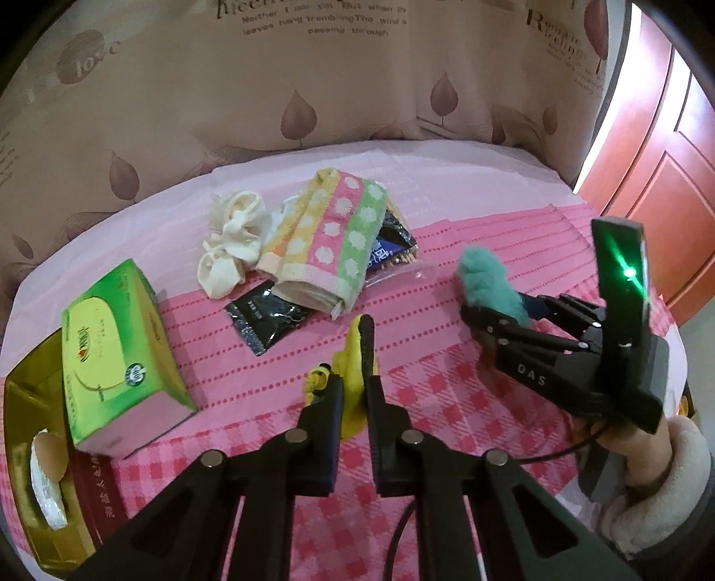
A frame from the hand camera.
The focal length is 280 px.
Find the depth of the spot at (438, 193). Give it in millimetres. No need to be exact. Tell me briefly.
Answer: Maybe 321 millimeters.
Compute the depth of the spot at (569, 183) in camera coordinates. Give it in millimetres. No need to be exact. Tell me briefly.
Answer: 394 millimeters, roughly.
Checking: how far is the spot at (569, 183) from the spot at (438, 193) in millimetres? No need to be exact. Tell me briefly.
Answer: Somewhere around 365 millimeters.
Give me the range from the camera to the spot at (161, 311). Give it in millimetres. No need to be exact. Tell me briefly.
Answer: It's about 218 millimeters away.
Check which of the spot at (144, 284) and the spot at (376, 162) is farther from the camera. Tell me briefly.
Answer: Farther: the spot at (376, 162)
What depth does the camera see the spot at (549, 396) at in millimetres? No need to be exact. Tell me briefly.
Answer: The spot at (549, 396) sits about 120 millimeters away.
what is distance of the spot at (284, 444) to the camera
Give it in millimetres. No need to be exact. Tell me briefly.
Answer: That's 72 millimeters.
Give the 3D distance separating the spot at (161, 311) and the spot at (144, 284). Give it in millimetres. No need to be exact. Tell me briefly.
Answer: About 38 millimeters apart.
